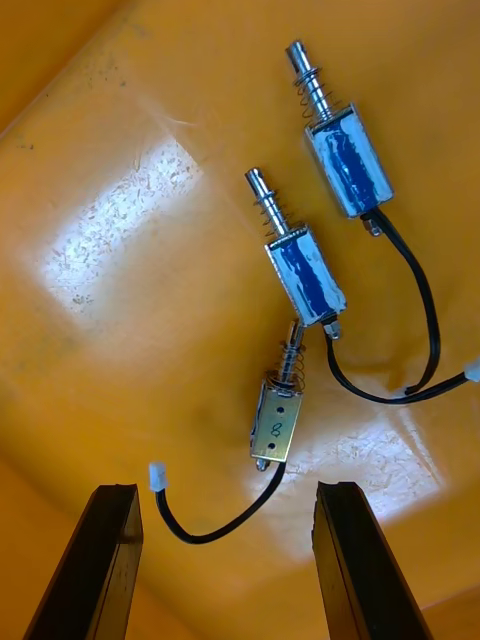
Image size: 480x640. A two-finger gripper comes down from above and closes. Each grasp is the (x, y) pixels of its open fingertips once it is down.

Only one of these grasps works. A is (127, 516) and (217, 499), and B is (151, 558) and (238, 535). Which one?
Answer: A

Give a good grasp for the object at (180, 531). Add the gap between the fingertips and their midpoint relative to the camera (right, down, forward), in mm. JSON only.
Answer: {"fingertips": [[140, 513], [200, 497]], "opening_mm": 29, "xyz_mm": [-27, 86, 172]}

